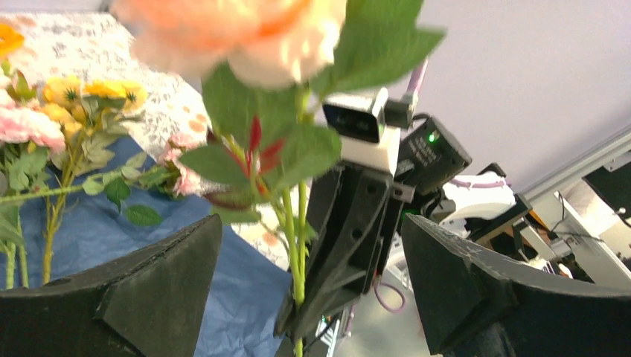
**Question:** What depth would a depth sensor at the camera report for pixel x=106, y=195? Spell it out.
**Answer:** Forty-eight centimetres.

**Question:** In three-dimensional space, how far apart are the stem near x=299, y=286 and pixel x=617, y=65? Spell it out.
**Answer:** Ninety-one centimetres.

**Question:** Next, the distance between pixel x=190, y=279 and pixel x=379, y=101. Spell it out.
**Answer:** Sixteen centimetres.

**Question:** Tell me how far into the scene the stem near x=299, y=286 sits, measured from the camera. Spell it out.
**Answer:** Nineteen centimetres.

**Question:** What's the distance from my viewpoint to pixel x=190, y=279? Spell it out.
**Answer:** Eleven centimetres.

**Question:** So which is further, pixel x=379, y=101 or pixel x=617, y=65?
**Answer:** Pixel x=617, y=65.

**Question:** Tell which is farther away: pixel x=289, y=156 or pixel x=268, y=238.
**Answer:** Pixel x=268, y=238.

